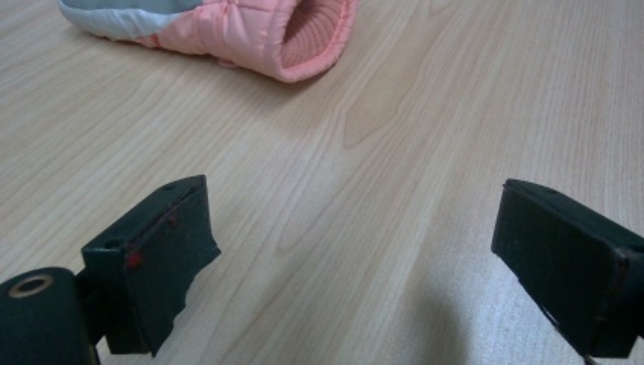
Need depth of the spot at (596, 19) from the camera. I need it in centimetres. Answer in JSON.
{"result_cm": 20.7}
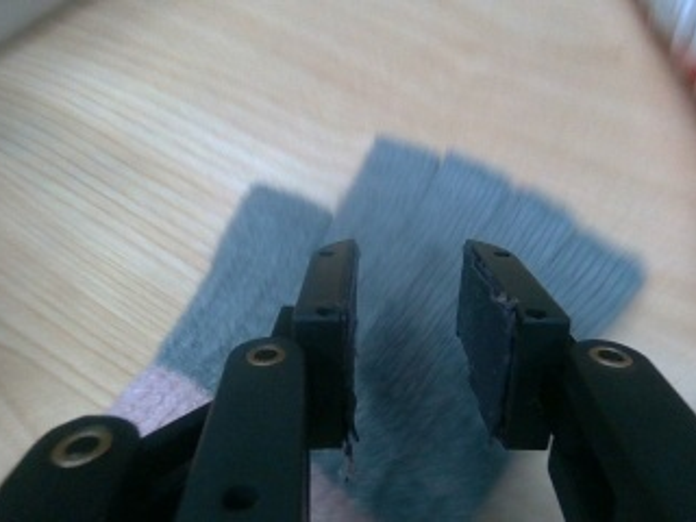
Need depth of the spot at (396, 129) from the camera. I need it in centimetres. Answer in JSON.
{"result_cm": 17.7}
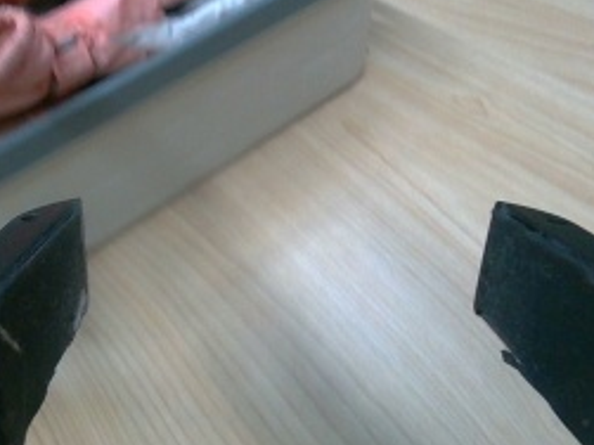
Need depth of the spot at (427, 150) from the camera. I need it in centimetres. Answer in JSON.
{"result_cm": 27.7}
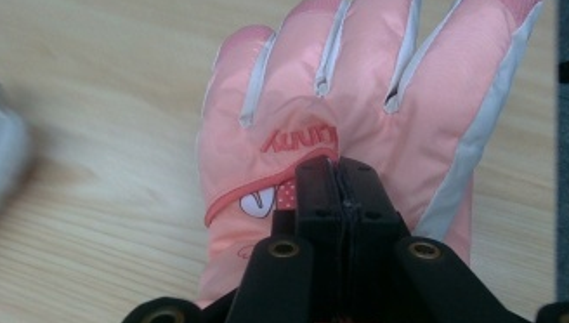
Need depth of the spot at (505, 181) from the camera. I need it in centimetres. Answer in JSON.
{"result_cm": 19.3}
